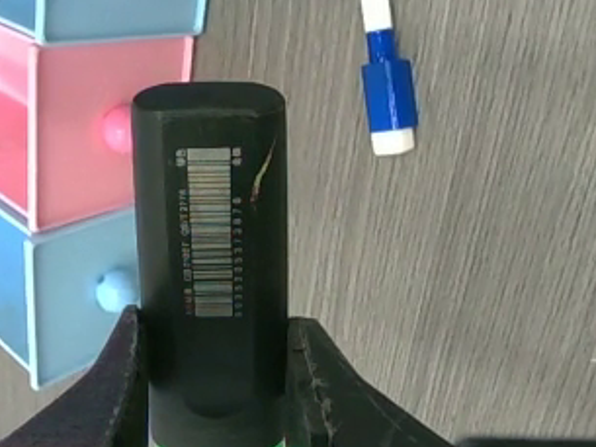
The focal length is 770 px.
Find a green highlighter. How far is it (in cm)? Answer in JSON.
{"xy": [210, 139], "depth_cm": 11.6}
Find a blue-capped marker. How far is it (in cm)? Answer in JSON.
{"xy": [387, 75], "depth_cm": 24.8}
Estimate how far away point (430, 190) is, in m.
0.258
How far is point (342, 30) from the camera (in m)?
0.268
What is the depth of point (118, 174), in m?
0.318
